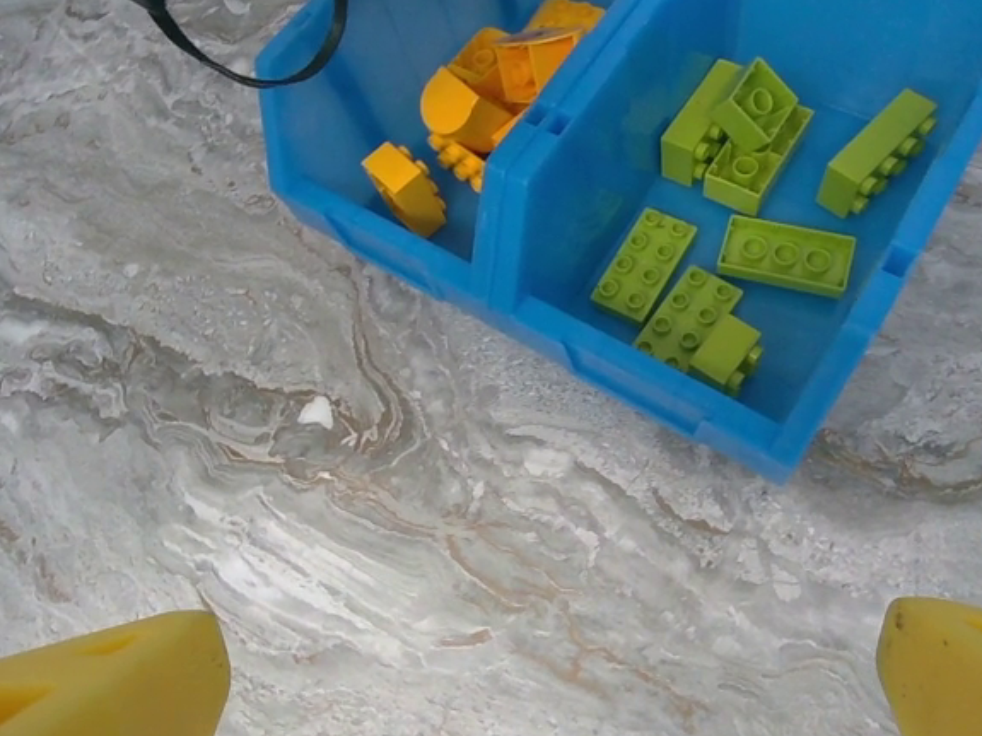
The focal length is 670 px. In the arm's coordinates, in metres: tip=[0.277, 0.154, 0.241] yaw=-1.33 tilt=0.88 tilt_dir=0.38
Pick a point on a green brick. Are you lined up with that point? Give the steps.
Green brick: pixel (654, 246)
Where the gripper would land if lowered straight down: (638, 667)
Gap right in the image ≈ 0.024 m
Gap up in the image ≈ 0.208 m
Image right, in the arm's axes = (cos(yaw), sin(yaw)) = (cos(-1.33), sin(-1.33)) = (0.238, -0.971)
Image up, in the arm's axes = (-sin(yaw), cos(yaw)) = (0.971, 0.238)
Move = gap right × image right + gap up × image up = 0.024 × (0.238, -0.971) + 0.208 × (0.971, 0.238) = (0.208, 0.026) m
Goal = tip + move = (0.277, 0.154) + (0.208, 0.026) = (0.485, 0.180) m
Length of the move = √(0.208² + 0.026²) = 0.210 m
Lined up (within 0.02 m)? 0.210 ≥ 0.02, so no
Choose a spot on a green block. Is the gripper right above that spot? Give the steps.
Green block: pixel (859, 173)
Where the gripper would land if lowered straight down: (638, 667)
Gap right in the image ≈ 0.128 m
Gap up in the image ≈ 0.224 m
Image right, in the arm's axes = (cos(yaw), sin(yaw)) = (cos(-1.33), sin(-1.33)) = (0.238, -0.971)
Image up, in the arm's axes = (-sin(yaw), cos(yaw)) = (0.971, 0.238)
Move = gap right × image right + gap up × image up = 0.128 × (0.238, -0.971) + 0.224 × (0.971, 0.238) = (0.248, -0.071) m
Goal = tip + move = (0.277, 0.154) + (0.248, -0.071) = (0.525, 0.083) m
Length of the move = √(0.248² + (-0.071)²) = 0.258 m
Lined up (within 0.02 m)? 0.258 ≥ 0.02, so no
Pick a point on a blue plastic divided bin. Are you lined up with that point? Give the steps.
Blue plastic divided bin: pixel (521, 253)
Where the gripper would land if lowered straight down: (638, 667)
Gap right in the image ≈ -0.035 m
Gap up in the image ≈ 0.165 m
Image right, in the arm's axes = (cos(yaw), sin(yaw)) = (cos(-1.33), sin(-1.33)) = (0.238, -0.971)
Image up, in the arm's axes = (-sin(yaw), cos(yaw)) = (0.971, 0.238)
Move = gap right × image right + gap up × image up = -0.035 × (0.238, -0.971) + 0.165 × (0.971, 0.238) = (0.152, 0.073) m
Goal = tip + move = (0.277, 0.154) + (0.152, 0.073) = (0.429, 0.227) m
Length of the move = √(0.152² + 0.073²) = 0.169 m
Lined up (within 0.02 m)? 0.169 ≥ 0.02, so no
